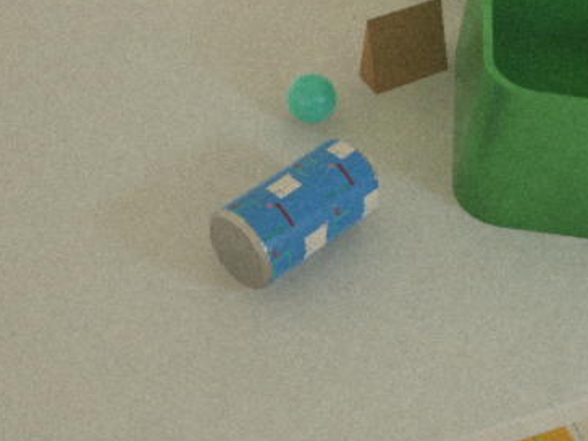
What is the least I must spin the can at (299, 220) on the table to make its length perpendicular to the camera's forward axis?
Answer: 44°
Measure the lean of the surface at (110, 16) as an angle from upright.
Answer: 90°
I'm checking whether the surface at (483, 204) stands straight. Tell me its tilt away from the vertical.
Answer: 0°
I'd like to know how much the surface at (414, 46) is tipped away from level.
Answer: 66°
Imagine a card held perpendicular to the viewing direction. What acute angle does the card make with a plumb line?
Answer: 48°
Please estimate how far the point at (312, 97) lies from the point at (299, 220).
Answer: 15.9 cm
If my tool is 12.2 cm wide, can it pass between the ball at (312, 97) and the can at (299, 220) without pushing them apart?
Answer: no
